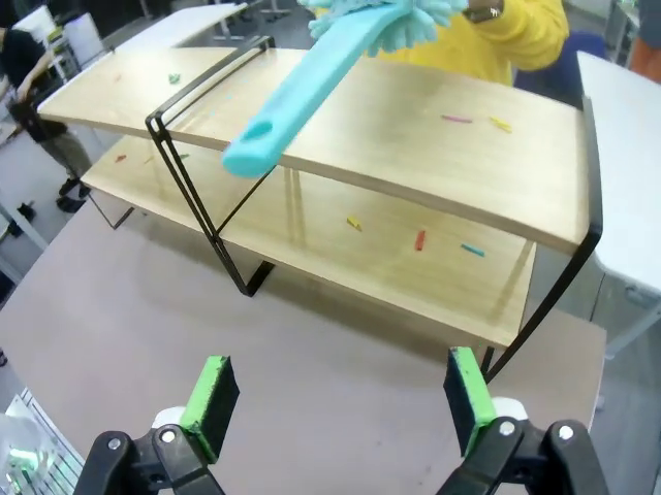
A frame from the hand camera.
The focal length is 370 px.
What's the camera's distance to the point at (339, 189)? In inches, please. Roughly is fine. About 20 in
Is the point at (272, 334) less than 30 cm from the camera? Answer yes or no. No
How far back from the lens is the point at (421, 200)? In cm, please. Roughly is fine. About 27 cm
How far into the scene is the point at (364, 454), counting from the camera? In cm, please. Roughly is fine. About 46 cm
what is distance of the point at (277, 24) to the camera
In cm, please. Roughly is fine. About 360 cm
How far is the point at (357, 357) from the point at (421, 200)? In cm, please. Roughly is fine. About 34 cm
